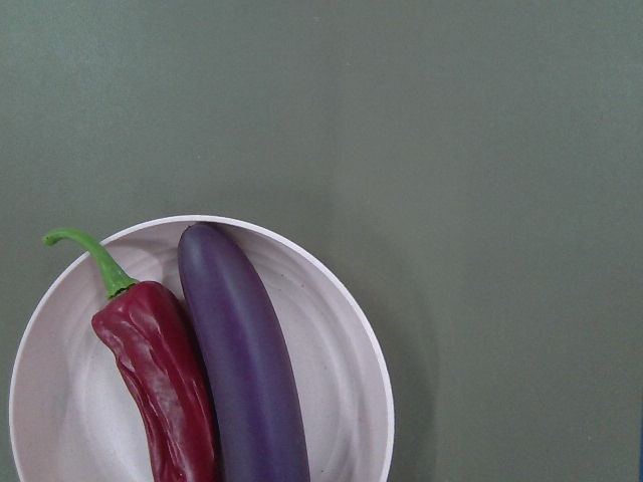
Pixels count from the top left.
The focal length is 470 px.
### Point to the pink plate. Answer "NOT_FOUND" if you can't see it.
column 348, row 397

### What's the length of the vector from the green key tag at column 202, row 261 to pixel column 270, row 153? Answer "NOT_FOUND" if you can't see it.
NOT_FOUND

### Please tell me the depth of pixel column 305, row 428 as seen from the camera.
24.7 centimeters

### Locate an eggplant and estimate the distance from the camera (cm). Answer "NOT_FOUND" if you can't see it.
column 246, row 372, 21.3 centimeters

